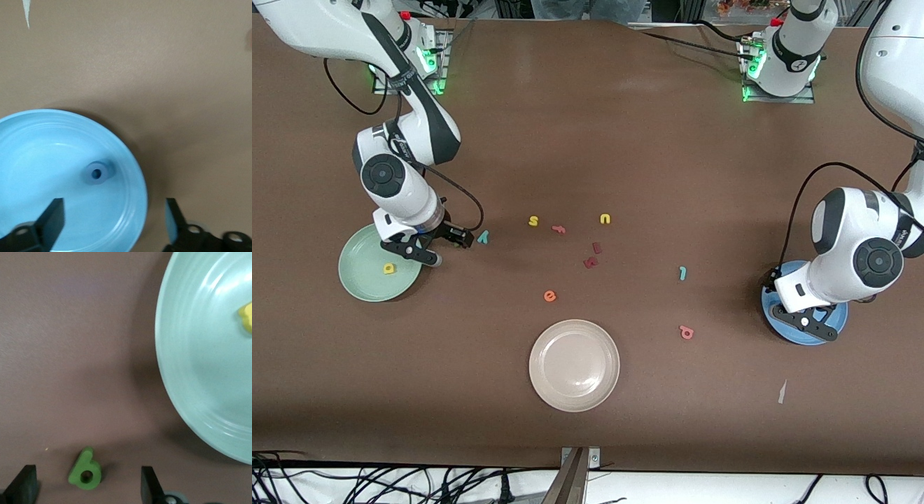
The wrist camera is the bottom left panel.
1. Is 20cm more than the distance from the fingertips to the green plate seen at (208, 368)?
yes
